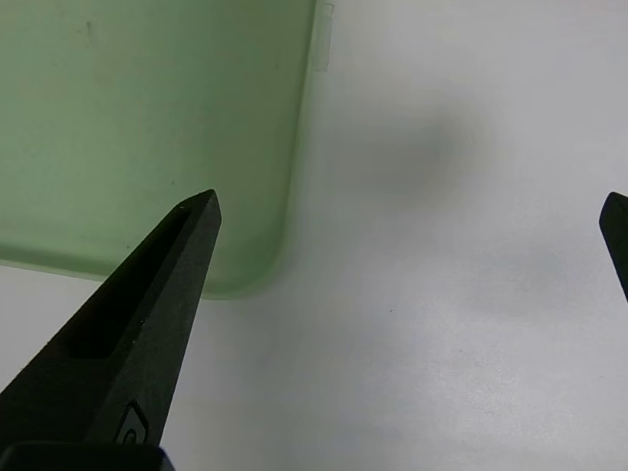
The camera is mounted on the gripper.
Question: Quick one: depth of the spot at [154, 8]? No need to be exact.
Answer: 245 millimetres

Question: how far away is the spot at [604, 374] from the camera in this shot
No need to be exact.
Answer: 224 millimetres

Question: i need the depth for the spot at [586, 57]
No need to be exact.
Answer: 222 millimetres

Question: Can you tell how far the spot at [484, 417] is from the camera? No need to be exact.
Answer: 232 millimetres

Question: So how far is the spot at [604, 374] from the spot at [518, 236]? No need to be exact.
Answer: 78 millimetres

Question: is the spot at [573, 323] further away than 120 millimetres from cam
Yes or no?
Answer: yes

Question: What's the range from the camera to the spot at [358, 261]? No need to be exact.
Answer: 238 millimetres

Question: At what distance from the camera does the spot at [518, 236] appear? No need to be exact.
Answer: 228 millimetres

